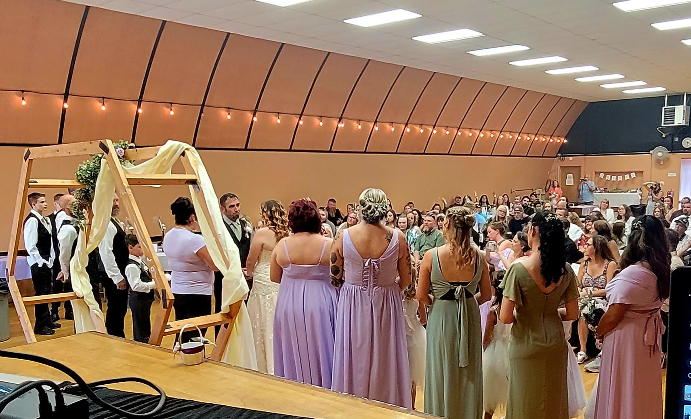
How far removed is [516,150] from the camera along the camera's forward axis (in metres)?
16.9

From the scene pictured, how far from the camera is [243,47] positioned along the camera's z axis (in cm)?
906

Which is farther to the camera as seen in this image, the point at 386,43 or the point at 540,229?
the point at 386,43

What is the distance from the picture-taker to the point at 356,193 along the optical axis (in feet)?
41.1

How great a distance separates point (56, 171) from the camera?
841 cm

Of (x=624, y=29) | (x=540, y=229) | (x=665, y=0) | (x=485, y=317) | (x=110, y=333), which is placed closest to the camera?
(x=540, y=229)

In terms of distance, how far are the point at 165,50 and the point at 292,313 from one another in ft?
18.9

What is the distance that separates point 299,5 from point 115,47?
115 inches

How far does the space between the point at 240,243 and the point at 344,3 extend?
289cm

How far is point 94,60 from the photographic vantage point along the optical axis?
786cm

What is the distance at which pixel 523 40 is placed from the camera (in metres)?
8.30

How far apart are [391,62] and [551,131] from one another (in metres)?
8.93

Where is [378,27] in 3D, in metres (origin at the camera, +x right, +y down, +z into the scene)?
(0.43, -2.39, 7.60)

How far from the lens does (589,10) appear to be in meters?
6.70

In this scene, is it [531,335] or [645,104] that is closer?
[531,335]

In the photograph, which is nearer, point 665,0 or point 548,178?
point 665,0

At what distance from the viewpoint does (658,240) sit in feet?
10.3

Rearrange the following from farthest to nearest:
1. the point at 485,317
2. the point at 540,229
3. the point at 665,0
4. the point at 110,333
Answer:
1. the point at 665,0
2. the point at 110,333
3. the point at 485,317
4. the point at 540,229

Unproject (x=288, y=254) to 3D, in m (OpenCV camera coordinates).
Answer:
(-0.38, 0.30, 3.90)

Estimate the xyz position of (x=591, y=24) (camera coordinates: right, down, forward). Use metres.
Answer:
(3.14, -2.35, 7.38)

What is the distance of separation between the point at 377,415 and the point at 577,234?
624 cm

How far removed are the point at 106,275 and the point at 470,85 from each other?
33.5 ft

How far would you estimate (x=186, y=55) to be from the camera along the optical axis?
861cm
